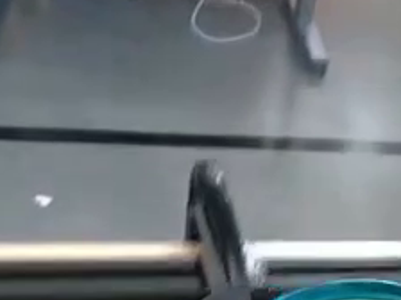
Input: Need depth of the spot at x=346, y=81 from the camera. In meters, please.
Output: Close to 2.26 m.
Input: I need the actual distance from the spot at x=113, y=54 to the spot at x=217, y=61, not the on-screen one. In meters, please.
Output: Estimated: 0.38 m.
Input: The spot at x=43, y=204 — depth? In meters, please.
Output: Approximately 1.59 m.
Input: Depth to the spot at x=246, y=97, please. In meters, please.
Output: 2.10 m from the camera.
